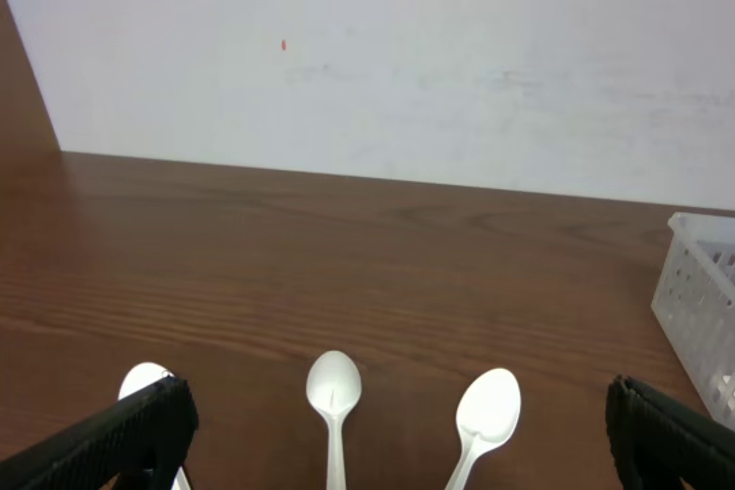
**Question:** If the gripper needs to reach the spoon at (487, 415), does it go left or right from the camera's viewpoint? Answer in JSON.
**Answer:** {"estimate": "right"}

**Question:** Which side border of the image, left or right, has more space between it and the spoon at (487, 415)? Answer in JSON.
**Answer:** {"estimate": "left"}

